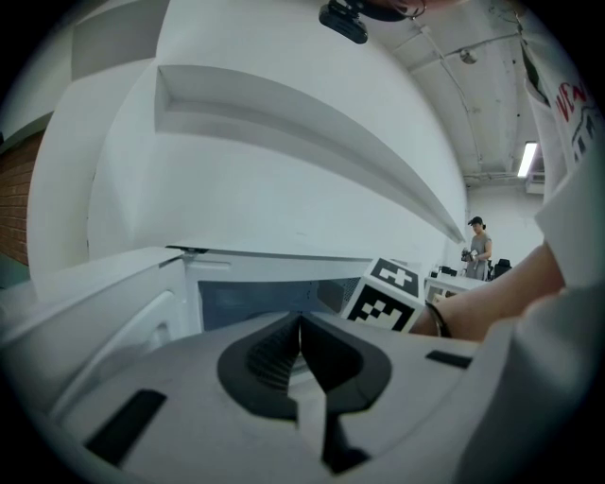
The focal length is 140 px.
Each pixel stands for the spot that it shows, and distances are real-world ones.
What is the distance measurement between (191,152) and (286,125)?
1.177 feet

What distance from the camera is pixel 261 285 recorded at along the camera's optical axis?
0.41 metres

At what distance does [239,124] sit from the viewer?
1.275 feet

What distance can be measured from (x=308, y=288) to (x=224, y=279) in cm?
36.3

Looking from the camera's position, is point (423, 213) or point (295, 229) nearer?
point (295, 229)

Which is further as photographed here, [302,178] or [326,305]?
[302,178]

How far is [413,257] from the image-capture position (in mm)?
1030

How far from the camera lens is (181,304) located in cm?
9.9

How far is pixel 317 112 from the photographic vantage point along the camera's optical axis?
1.303ft

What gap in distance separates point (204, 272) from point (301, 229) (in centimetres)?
43.5

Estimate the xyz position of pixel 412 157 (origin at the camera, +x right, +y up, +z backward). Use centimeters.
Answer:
(62.5, 48.5, -62.0)

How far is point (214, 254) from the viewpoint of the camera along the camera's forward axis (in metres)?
0.12

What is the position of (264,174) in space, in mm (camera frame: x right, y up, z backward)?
(-132, 234, -454)

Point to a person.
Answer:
(479, 248)

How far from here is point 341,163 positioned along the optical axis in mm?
592

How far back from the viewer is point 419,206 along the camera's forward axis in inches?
39.47

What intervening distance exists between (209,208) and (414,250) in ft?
4.59
